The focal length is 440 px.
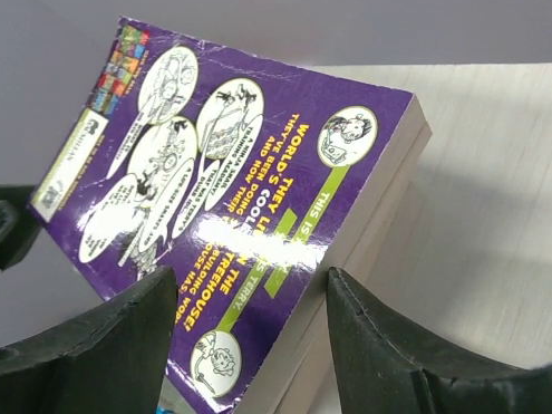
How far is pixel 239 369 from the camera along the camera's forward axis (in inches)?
5.74

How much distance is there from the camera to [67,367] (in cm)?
6.8

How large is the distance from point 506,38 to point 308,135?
1.116 ft

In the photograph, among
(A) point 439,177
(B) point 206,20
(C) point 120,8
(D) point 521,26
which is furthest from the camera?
(C) point 120,8

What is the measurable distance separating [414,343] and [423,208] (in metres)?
0.135

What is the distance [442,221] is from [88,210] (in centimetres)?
17.4

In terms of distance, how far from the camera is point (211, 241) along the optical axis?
0.172m

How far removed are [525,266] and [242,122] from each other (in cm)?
12.7

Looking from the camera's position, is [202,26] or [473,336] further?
[202,26]

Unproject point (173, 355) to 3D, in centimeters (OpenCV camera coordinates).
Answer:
(-3.9, 5.6, 16.1)

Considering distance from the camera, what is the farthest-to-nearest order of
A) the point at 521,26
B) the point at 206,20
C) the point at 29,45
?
the point at 29,45 > the point at 206,20 > the point at 521,26

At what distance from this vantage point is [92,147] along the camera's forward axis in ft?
0.796

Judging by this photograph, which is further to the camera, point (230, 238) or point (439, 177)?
point (439, 177)

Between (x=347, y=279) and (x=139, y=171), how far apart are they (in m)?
0.126

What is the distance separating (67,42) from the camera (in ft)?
2.363

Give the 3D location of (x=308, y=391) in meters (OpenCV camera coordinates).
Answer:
(0.014, 0.081, 0.190)

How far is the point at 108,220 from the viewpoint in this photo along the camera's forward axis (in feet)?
0.696

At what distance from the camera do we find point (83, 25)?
71.8 centimetres

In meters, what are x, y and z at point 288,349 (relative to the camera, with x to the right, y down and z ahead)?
(0.004, 0.049, 0.150)

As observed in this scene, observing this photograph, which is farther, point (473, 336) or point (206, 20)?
point (206, 20)

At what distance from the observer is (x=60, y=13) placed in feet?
2.308

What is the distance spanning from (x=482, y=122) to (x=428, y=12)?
25.8 centimetres

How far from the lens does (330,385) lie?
195mm
